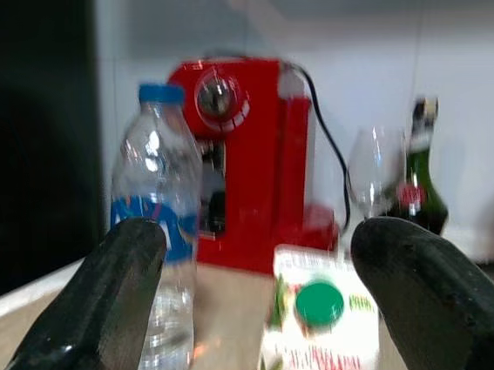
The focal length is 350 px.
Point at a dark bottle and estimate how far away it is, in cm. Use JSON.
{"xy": [420, 205], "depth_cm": 48.0}
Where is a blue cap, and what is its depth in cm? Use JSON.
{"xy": [163, 93], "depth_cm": 22.3}
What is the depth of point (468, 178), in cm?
55.3
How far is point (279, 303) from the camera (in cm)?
21.9
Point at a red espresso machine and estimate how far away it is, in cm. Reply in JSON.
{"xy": [247, 106], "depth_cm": 43.9}
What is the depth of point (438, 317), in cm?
6.6
